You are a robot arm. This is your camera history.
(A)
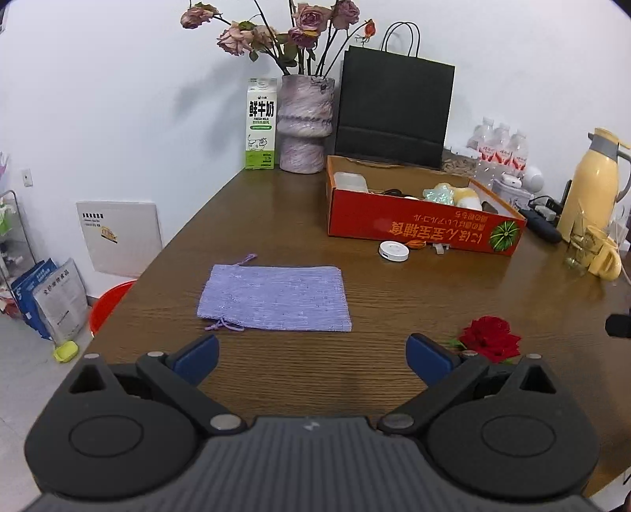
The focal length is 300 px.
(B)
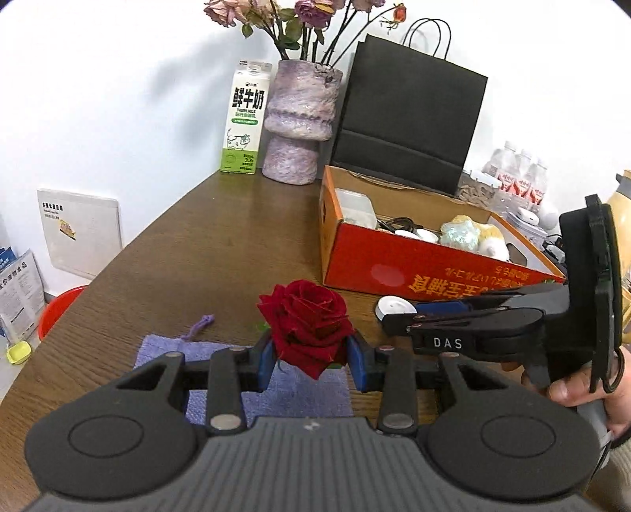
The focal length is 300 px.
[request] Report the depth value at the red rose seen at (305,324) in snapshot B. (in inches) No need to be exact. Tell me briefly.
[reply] 5 inches.
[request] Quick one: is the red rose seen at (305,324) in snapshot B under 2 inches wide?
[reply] Yes.
